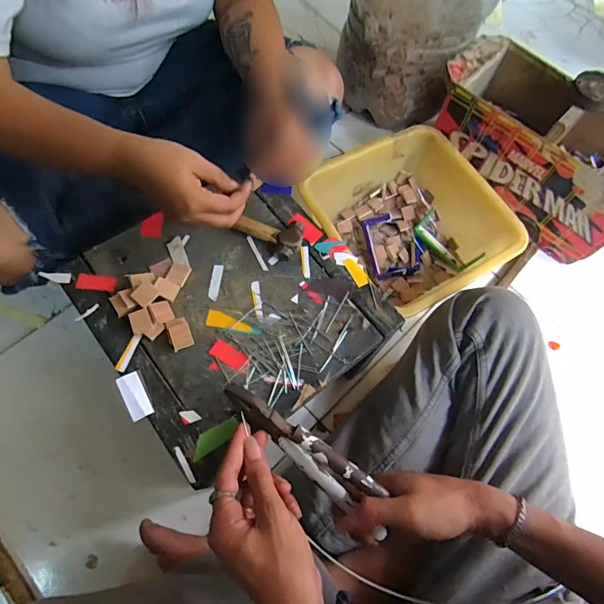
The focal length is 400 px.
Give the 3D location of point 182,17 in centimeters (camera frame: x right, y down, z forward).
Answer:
(-15.7, -37.4, 52.9)

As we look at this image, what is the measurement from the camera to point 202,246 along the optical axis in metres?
0.459

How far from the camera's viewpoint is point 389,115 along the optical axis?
74.4cm

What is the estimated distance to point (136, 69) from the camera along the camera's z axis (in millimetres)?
577

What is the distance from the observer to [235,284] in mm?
444

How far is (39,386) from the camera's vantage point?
22.71 inches

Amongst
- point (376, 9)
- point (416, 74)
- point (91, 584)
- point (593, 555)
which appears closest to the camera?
point (593, 555)

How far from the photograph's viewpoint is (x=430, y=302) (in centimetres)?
54.4

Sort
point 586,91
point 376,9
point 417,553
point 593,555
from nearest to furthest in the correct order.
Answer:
1. point 593,555
2. point 417,553
3. point 586,91
4. point 376,9

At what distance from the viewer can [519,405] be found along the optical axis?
0.457 meters

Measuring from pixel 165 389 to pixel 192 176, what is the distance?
208mm

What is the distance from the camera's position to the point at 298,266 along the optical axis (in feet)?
1.508

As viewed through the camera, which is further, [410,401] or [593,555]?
[410,401]

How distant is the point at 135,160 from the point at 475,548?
20.19 inches

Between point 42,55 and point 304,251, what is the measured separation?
39.5 cm

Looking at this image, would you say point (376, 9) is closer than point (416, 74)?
Yes

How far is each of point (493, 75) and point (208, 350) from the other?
26.90 inches

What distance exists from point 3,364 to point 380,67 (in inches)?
29.73

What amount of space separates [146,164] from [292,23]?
0.754 m

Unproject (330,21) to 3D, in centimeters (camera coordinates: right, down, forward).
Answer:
(6.3, -61.6, 88.5)

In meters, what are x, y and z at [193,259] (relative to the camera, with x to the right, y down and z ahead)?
(-0.122, -0.048, 0.452)

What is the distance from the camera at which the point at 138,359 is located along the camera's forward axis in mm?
405

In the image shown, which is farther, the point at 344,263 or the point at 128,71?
the point at 128,71
